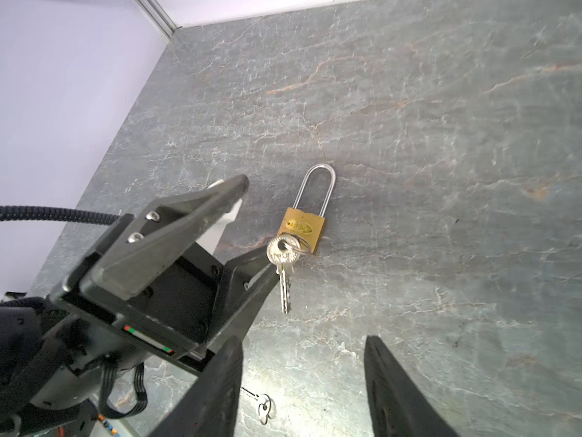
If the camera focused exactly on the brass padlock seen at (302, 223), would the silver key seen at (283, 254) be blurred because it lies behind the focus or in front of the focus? in front of the focus
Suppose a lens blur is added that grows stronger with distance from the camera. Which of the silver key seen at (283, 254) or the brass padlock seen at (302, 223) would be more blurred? the brass padlock
